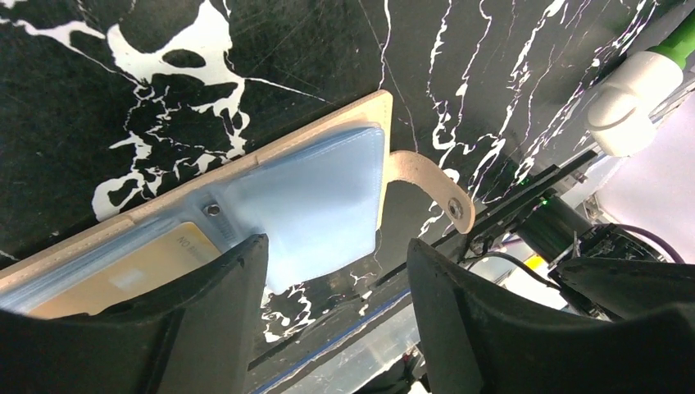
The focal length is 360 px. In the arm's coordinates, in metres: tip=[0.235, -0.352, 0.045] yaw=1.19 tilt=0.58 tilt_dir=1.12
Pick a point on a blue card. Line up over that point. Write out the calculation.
Blue card: at (319, 201)
Spot straight below the gripper: (319, 220)
Gap right in the image ≈ 0.001 m
Gap up in the image ≈ 0.013 m
Image right, in the arm's axes = (cos(yaw), sin(yaw)) = (cos(1.19), sin(1.19)) = (0.372, 0.928)
Image up, in the arm's axes = (-sin(yaw), cos(yaw)) = (-0.928, 0.372)
Move = gap right × image right + gap up × image up = 0.001 × (0.372, 0.928) + 0.013 × (-0.928, 0.372) = (-0.012, 0.006) m
Target = tip + move = (0.235, -0.352) + (-0.012, 0.006) = (0.223, -0.346) m
Length of the move = √((-0.012)² + 0.006²) = 0.013 m
Lined up before moving (within 0.02 m)? 0.013 < 0.02, so yes
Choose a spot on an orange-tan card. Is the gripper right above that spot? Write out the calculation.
Orange-tan card: at (138, 274)
Spot straight below the gripper: (319, 220)
Gap right in the image ≈ -0.069 m
Gap up in the image ≈ 0.018 m (measured in the arm's xy plane; from this camera angle, the point appears below the landing spot)
Image right, in the arm's axes = (cos(yaw), sin(yaw)) = (cos(1.19), sin(1.19)) = (0.372, 0.928)
Image up, in the arm's axes = (-sin(yaw), cos(yaw)) = (-0.928, 0.372)
Move = gap right × image right + gap up × image up = -0.069 × (0.372, 0.928) + 0.018 × (-0.928, 0.372) = (-0.042, -0.057) m
Target = tip + move = (0.235, -0.352) + (-0.042, -0.057) = (0.193, -0.409) m
Length of the move = √((-0.042)² + (-0.057)²) = 0.071 m
Lined up (within 0.02 m)? 0.071 ≥ 0.02, so no
